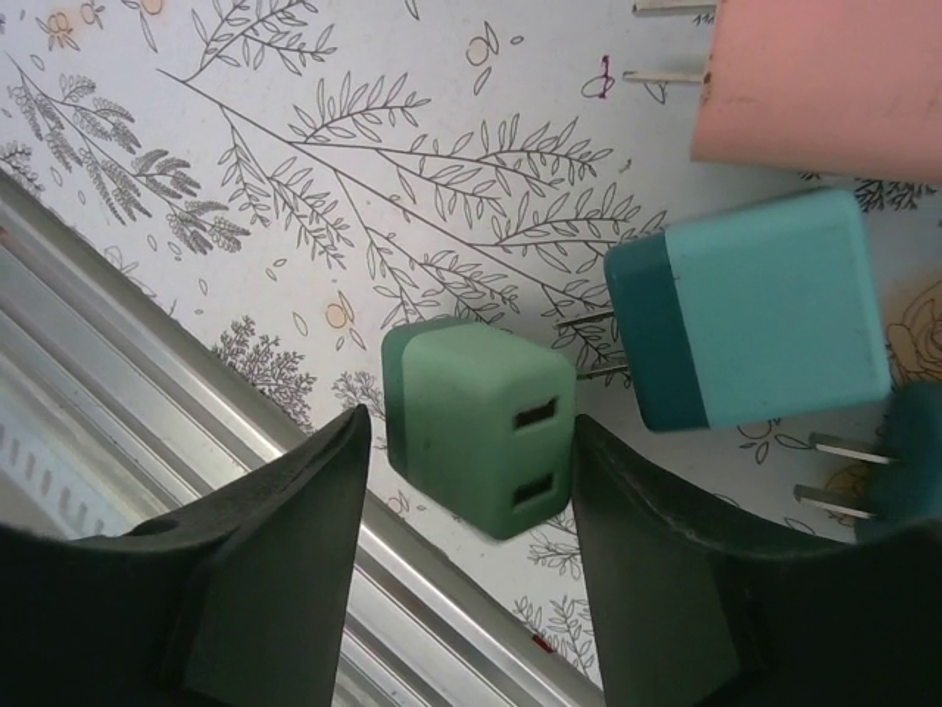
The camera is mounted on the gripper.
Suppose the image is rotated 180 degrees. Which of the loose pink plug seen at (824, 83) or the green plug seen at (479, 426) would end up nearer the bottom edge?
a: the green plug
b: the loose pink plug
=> b
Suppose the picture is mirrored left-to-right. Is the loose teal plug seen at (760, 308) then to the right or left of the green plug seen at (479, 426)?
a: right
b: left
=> b
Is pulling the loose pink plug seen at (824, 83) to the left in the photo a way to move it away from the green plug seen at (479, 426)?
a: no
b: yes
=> a
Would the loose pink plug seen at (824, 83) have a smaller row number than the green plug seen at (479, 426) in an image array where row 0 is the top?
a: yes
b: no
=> a
